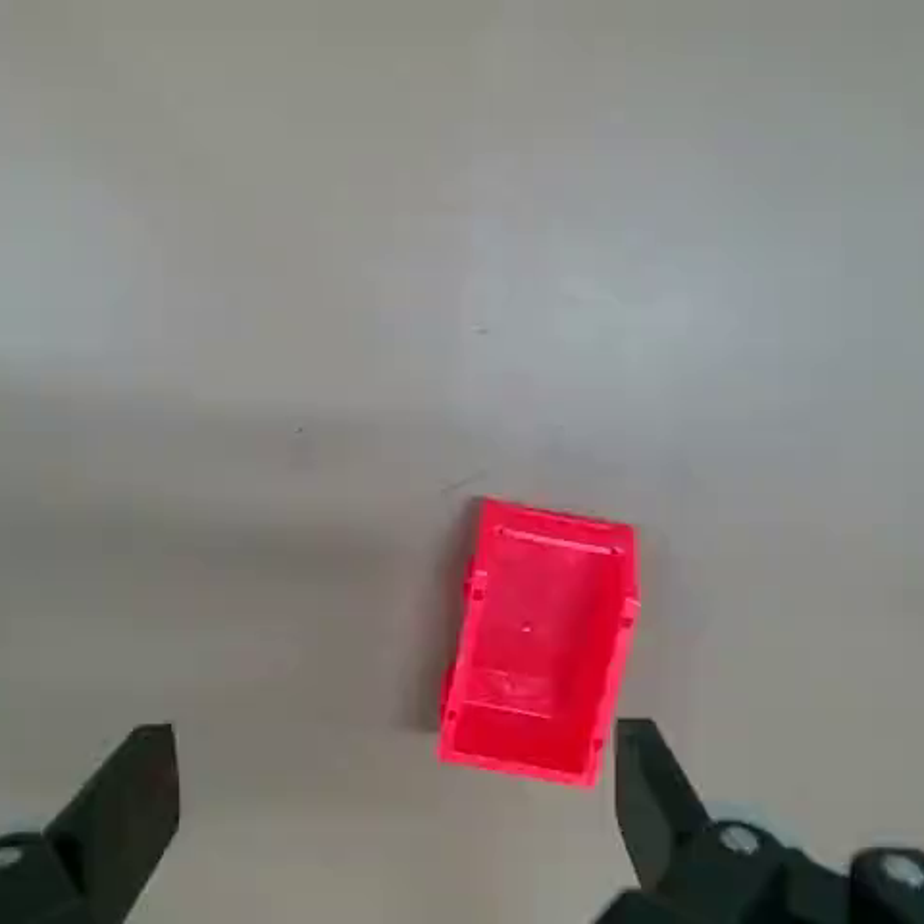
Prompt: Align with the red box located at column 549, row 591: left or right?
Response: The red box located at column 549, row 591? right.

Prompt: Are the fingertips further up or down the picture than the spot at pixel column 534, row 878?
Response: The fingertips are further up in the picture.

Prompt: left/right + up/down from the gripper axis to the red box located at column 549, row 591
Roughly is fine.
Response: The gripper should go 9 centimetres right and 9 centimetres down.

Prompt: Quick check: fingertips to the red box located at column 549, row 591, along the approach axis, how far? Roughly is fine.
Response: Something like 40 centimetres.

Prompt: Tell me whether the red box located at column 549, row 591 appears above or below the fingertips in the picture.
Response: The red box located at column 549, row 591 appears above the fingertips in the picture.

